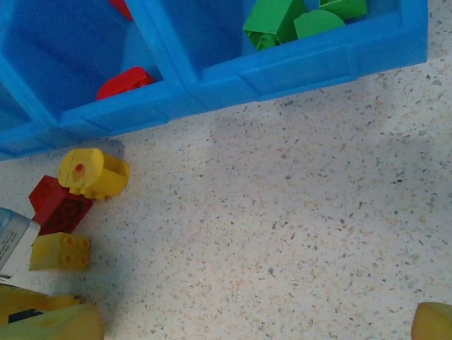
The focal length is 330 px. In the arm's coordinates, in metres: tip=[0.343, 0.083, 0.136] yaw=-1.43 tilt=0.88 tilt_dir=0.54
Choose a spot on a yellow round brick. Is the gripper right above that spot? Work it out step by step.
Yellow round brick: pixel (93, 171)
Spot straight below the gripper: (343, 315)
Error right in the picture ≈ -0.202 m
Error up in the picture ≈ 0.121 m
Picture right, in the arm's axes = (cos(yaw), sin(yaw)) = (cos(-1.43), sin(-1.43)) = (0.140, -0.990)
Picture up, in the arm's axes = (-sin(yaw), cos(yaw)) = (0.990, 0.140)
Move = error right × picture right + error up × picture up = -0.202 × (0.140, -0.990) + 0.121 × (0.990, 0.140) = (0.092, 0.217) m
New position = tip + move = (0.343, 0.083) + (0.092, 0.217) = (0.435, 0.300) m
Distance to move = √(0.092² + 0.217²) = 0.236 m
Lined up (within 0.02 m)? 0.236 ≥ 0.02, so no
